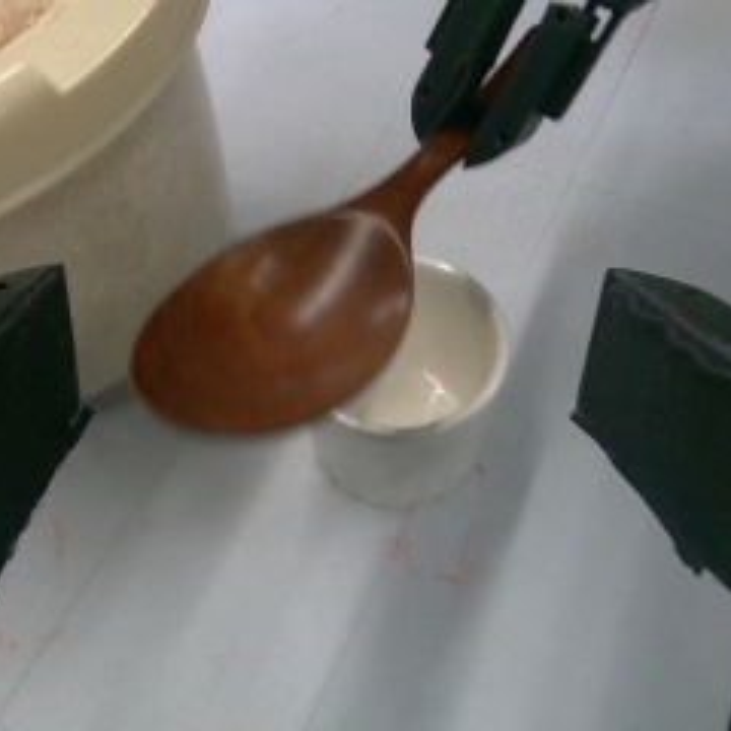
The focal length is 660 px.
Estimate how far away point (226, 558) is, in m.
0.240
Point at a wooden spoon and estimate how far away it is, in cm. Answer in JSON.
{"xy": [269, 336], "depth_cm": 14.2}
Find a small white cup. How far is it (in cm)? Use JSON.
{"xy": [400, 437], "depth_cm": 18.2}
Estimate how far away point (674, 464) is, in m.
0.082
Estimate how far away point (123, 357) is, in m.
0.247
